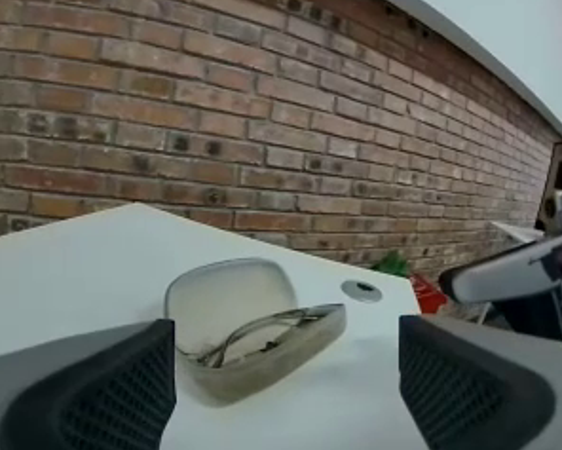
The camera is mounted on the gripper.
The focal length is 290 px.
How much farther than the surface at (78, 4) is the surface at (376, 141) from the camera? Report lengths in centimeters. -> 42.3 centimeters
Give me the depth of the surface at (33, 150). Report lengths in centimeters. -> 50.2 centimeters
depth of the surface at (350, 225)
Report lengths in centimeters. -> 91.5 centimeters
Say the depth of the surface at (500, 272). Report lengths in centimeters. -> 16.9 centimeters
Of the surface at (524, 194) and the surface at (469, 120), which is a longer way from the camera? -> The surface at (524, 194)
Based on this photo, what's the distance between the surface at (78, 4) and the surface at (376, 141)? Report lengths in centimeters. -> 88.0 centimeters
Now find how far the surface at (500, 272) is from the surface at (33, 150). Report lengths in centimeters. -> 78.9 centimeters
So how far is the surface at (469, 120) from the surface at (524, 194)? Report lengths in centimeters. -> 91.8 centimeters
